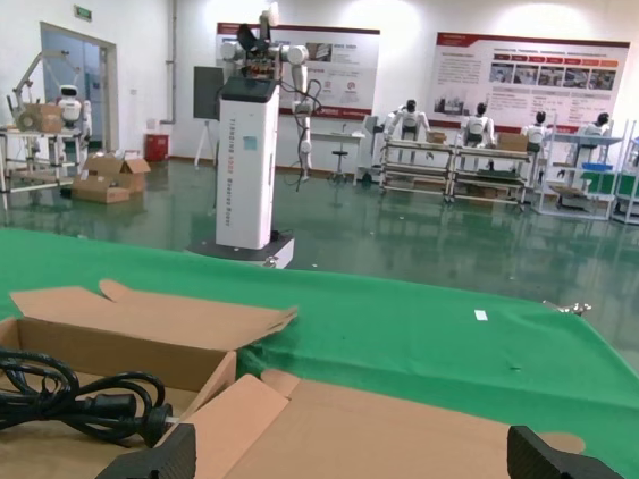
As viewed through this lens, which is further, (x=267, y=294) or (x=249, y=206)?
(x=249, y=206)

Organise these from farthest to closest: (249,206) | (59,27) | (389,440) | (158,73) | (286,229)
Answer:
(158,73) → (59,27) → (286,229) → (249,206) → (389,440)

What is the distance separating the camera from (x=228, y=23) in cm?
637.1

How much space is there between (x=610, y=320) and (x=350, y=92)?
15.126ft

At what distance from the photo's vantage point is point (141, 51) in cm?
630.5

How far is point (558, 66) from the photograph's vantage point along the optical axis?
5715mm

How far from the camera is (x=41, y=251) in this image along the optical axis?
32.37 inches

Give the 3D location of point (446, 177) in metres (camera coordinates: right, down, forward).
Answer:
(1.648, -0.800, 5.798)

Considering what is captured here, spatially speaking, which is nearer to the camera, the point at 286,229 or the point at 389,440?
the point at 389,440

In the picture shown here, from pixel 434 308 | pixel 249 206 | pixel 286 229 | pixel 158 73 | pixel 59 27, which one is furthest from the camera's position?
pixel 158 73

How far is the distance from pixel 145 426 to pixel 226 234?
91.75 inches

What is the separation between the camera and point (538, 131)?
17.646 feet

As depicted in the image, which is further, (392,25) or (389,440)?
(392,25)

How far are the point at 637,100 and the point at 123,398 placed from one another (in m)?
6.942

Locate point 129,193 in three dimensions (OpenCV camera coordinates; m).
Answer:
(-2.096, -0.507, 4.906)

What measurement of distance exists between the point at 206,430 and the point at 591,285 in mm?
3586

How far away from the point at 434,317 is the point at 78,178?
4.904 meters

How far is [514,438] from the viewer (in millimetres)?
144

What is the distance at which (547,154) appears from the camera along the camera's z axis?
17.905 feet

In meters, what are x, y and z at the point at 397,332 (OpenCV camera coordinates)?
(0.109, 0.129, 0.619)

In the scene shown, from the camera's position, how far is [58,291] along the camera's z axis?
1.929ft

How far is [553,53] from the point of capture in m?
5.687

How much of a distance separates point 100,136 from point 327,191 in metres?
3.217
